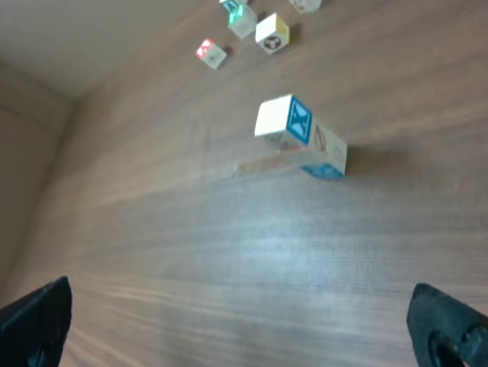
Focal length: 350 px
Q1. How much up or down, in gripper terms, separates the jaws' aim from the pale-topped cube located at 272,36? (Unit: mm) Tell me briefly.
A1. 43 millimeters up in the tool frame.

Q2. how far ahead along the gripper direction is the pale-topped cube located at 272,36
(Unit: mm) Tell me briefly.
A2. It's 376 millimeters.

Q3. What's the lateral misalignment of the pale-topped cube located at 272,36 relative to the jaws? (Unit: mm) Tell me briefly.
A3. About 37 millimeters to the right, I think.

